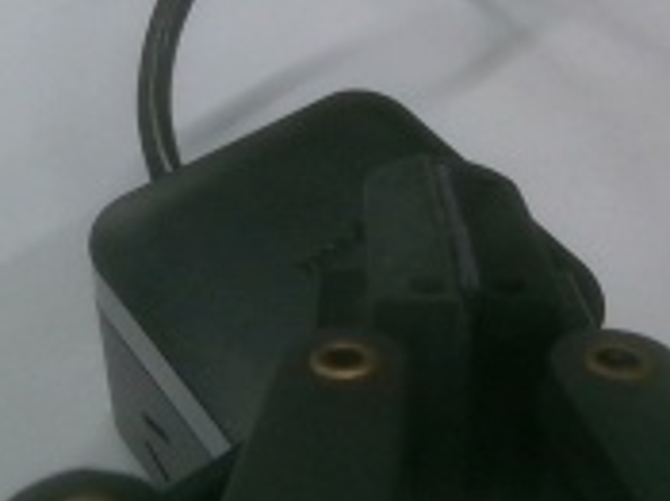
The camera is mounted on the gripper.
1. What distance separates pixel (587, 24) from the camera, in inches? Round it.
around 10 in
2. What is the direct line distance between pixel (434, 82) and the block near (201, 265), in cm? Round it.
around 13 cm
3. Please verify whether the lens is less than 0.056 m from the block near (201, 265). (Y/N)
N
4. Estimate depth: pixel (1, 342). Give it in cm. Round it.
around 17 cm
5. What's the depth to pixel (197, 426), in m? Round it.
around 0.11 m
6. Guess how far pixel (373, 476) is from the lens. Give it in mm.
around 61 mm
